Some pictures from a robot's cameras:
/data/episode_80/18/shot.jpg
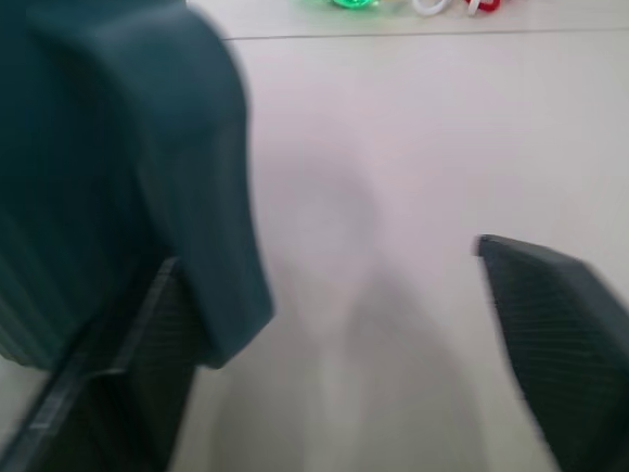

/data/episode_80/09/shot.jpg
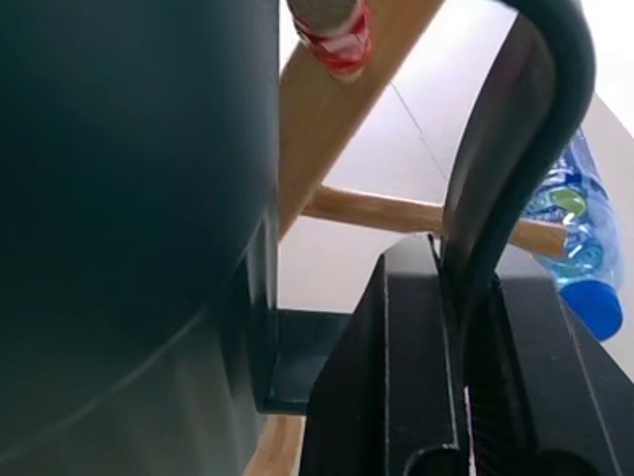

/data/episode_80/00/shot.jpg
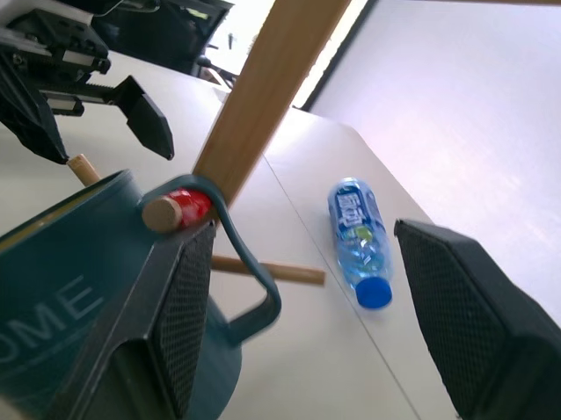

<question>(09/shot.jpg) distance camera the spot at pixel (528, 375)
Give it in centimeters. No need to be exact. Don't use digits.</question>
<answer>Six centimetres.</answer>
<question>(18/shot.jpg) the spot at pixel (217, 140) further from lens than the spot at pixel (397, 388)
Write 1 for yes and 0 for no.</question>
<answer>0</answer>
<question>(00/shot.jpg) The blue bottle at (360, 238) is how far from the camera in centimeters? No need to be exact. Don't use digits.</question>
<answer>Forty-two centimetres.</answer>
